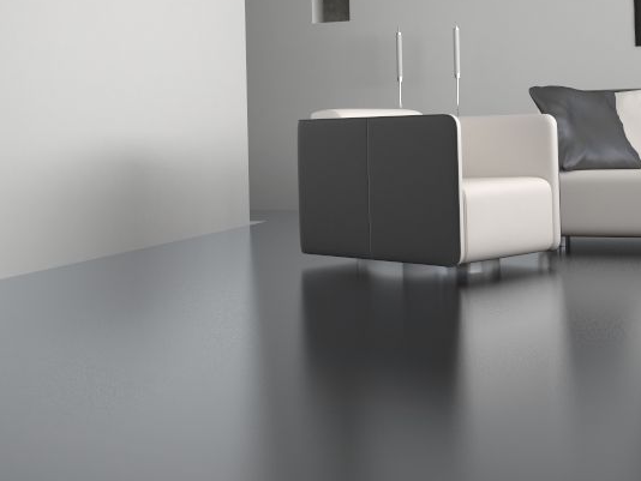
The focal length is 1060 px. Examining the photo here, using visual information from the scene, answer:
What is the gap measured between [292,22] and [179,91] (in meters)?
2.52

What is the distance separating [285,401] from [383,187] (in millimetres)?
2228

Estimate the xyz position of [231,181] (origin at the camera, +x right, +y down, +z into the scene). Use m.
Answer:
(-0.57, -0.38, 6.79)

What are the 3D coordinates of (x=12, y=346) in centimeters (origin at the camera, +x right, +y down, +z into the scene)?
(-88, 30, 301)

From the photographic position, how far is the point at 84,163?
508cm

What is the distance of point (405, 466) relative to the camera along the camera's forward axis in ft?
6.33

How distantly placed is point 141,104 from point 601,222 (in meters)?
2.43

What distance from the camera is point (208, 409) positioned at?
2.31 meters

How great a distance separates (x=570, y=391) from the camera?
2.47 m

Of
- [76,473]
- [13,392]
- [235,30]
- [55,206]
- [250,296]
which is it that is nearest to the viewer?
[76,473]

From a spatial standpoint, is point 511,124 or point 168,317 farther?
point 511,124

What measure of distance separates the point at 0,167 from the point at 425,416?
2.77 m

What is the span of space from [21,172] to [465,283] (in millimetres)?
1963

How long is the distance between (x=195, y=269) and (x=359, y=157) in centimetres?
89

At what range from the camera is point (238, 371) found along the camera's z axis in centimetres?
268

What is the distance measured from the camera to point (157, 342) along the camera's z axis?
120 inches

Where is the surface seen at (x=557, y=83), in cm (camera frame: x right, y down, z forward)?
(171, -114, 775)

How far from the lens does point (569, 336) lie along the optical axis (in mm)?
3115

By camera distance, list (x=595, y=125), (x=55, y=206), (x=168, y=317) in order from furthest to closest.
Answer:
(x=595, y=125)
(x=55, y=206)
(x=168, y=317)

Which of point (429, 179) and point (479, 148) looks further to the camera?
point (479, 148)

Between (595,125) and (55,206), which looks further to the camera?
(595,125)

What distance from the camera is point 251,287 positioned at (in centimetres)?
415

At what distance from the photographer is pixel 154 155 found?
18.9ft
